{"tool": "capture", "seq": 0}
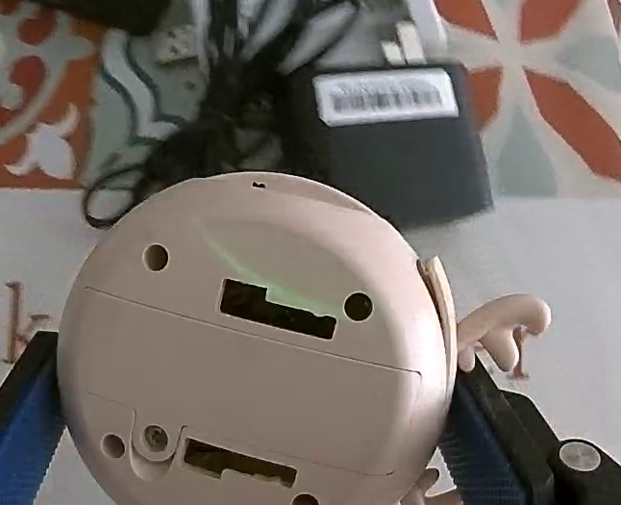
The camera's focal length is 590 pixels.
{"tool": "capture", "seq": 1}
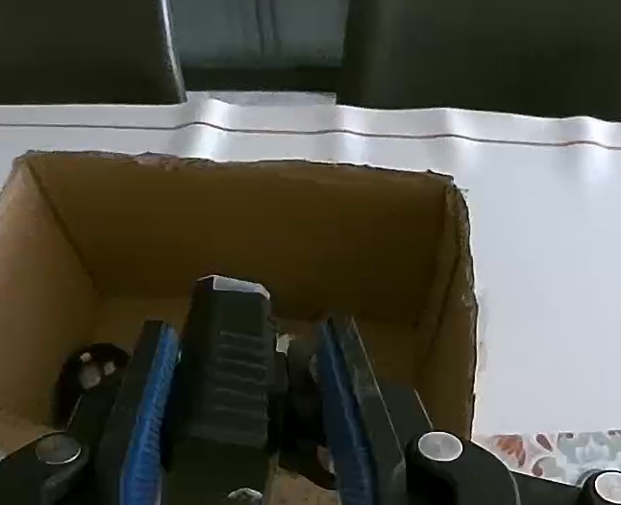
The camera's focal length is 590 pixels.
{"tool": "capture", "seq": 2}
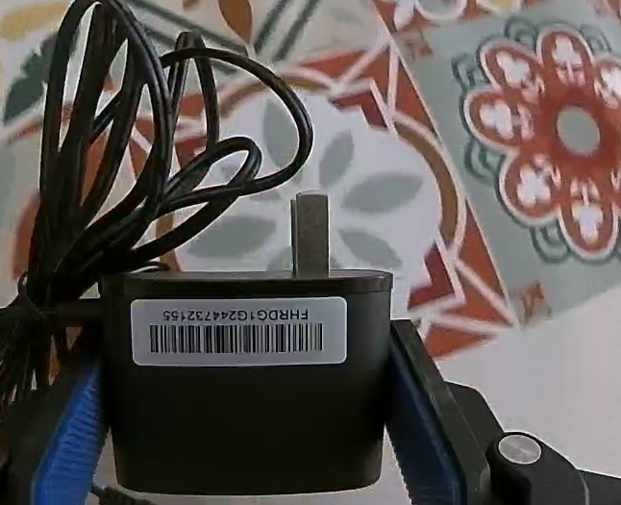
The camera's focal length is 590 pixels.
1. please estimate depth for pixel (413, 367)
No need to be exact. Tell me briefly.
Along the camera's viewing axis, pixel (413, 367) is 102 millimeters out.
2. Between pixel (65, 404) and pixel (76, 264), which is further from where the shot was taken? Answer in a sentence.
Out of pixel (76, 264) and pixel (65, 404), the one further from the camera is pixel (76, 264).
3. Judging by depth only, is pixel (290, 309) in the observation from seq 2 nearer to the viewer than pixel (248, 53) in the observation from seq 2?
Yes
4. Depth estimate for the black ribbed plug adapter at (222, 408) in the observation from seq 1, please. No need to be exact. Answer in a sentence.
From the lens, the black ribbed plug adapter at (222, 408) in the observation from seq 1 is about 99 millimeters away.
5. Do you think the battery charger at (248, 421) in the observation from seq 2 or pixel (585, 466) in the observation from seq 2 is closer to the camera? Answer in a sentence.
Of the battery charger at (248, 421) in the observation from seq 2 and pixel (585, 466) in the observation from seq 2, the camera is closer to the battery charger at (248, 421) in the observation from seq 2.
